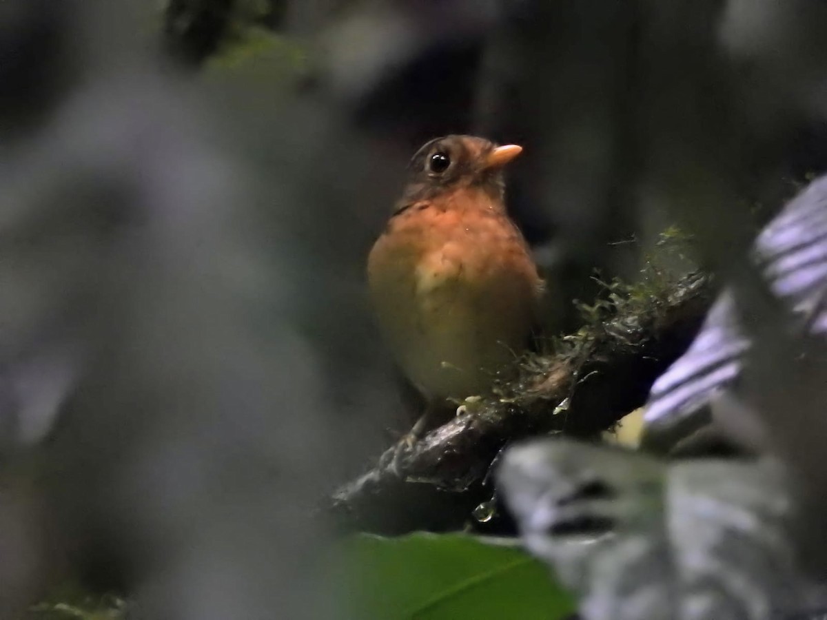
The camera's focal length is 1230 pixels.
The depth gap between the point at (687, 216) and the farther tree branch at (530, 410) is 6 centimetres.
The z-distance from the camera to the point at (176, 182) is 37 centimetres.
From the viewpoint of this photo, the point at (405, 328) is 46 centimetres away.
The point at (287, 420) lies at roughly 35 centimetres from the camera.
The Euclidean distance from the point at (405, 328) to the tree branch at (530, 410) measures 8 centimetres.
